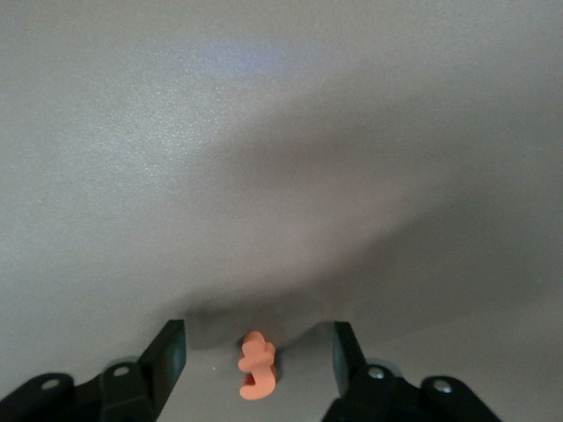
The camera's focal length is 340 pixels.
**For this image, determine the depth of the surface at column 484, row 258. Use inches.**
5.9 inches

**the depth at the surface at column 263, row 261? Use inches.**
6.0 inches

**What's the as-the-crow-flies distance from the surface at column 446, row 314 to the surface at column 316, row 289? Use inches.**
2.4 inches

**Is the surface at column 316, row 289 less than 9 inches from the camera? Write 1 for yes and 0 for no.**
1

**Please verify whether the lens is less than 4 inches from the surface at column 127, row 194. Write 1 for yes and 0 for no.**
0

**distance camera the surface at column 446, row 314
Use inches.**
6.2 inches

**Can you tell how far the surface at column 29, row 243 is from the camera? Use inches.**
6.0 inches

